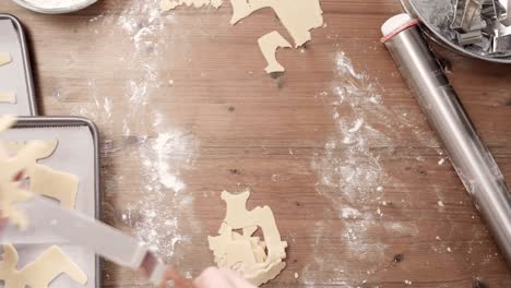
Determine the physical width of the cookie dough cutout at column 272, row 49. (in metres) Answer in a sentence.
Side to side, the width of the cookie dough cutout at column 272, row 49 is about 0.04 m.
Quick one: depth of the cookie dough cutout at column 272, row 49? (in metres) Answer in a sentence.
From the viewpoint of this photo, the cookie dough cutout at column 272, row 49 is 1.26 m away.
